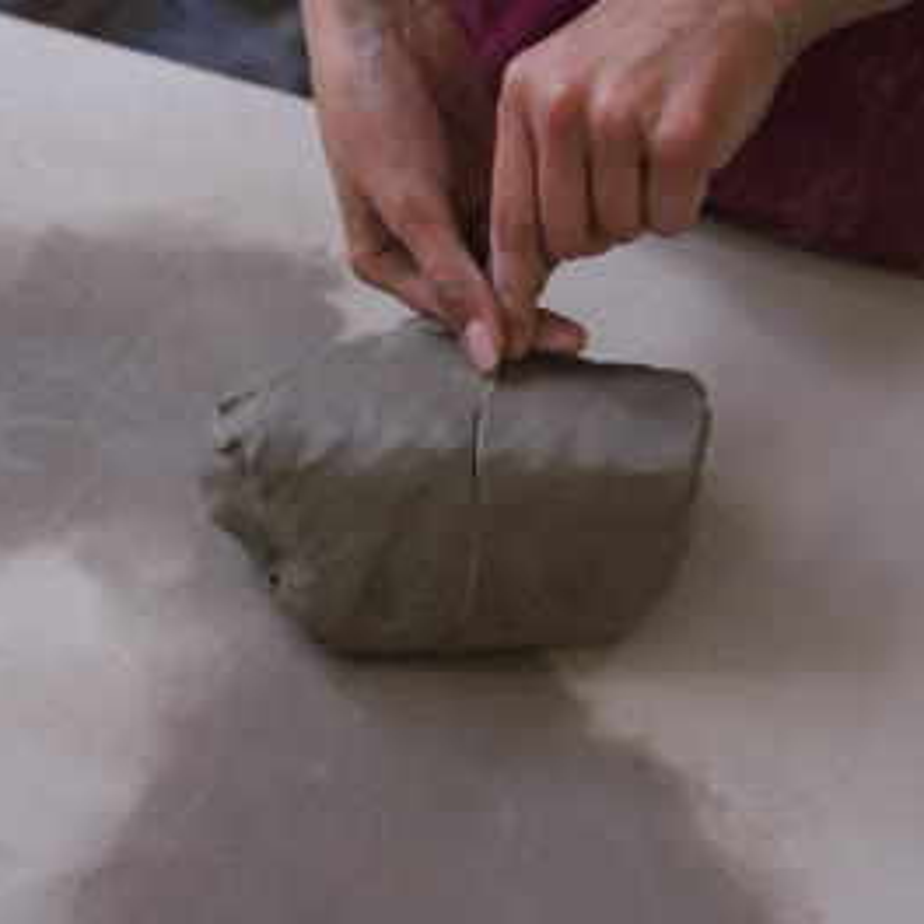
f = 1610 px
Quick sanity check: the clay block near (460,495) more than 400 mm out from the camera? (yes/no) yes
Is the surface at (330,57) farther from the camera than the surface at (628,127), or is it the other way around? the surface at (330,57)
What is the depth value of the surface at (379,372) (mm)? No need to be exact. about 537 mm
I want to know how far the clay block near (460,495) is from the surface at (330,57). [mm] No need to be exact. about 178 mm
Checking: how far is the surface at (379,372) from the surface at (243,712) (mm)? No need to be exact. about 123 mm
